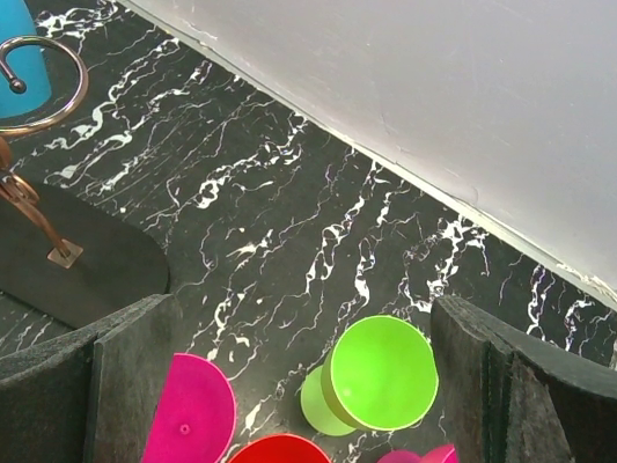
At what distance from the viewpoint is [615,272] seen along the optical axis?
0.597 metres

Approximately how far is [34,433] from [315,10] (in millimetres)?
565

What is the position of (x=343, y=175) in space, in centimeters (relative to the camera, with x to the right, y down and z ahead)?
(4.6, -7.4, 60.8)

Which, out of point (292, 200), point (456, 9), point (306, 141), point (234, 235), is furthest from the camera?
point (306, 141)

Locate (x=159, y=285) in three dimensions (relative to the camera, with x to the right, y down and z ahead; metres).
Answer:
(-0.156, 0.056, 0.478)

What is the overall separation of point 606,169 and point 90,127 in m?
0.610

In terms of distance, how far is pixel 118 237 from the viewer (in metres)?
0.494

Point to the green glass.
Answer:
[382,375]

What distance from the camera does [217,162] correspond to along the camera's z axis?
581mm

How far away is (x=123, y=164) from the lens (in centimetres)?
55.6

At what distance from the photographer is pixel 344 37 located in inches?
21.95

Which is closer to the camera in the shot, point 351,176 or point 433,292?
point 433,292

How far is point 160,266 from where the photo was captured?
0.487 metres

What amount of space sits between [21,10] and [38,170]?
23.7 cm

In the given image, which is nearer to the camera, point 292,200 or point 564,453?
point 564,453

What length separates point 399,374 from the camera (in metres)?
0.372

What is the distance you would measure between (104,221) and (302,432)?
12.07 inches

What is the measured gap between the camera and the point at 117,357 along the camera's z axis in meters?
0.107
